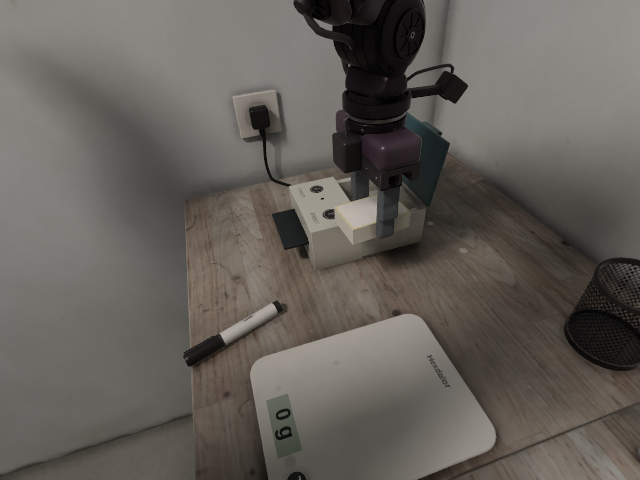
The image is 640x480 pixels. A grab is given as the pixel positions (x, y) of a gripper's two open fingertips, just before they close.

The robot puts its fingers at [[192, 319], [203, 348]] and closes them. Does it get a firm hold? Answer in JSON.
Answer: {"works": false, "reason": "finger_hits_object"}

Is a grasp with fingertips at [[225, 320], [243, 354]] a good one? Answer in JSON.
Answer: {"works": true}

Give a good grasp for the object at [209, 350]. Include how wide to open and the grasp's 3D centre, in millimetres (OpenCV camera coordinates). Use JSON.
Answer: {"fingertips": [[227, 320], [248, 349]], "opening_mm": 59, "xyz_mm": [-107, 122, 479]}

